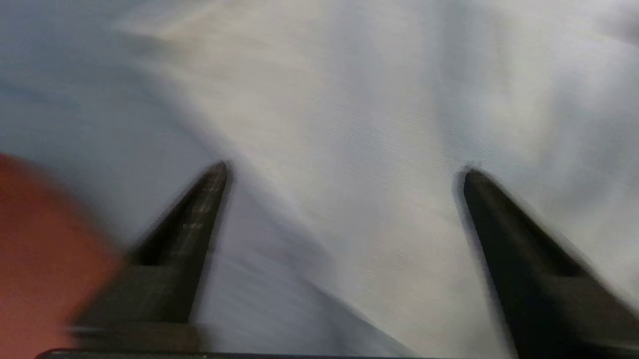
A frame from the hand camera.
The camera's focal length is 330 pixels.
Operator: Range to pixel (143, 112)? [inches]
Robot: 9.4 in
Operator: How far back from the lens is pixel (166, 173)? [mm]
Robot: 226 mm
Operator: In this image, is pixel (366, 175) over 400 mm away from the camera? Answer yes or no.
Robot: no
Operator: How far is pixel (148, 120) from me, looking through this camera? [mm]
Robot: 236 mm
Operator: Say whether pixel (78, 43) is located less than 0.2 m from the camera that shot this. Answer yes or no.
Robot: no
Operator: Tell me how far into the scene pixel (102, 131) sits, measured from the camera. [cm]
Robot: 23.0 cm
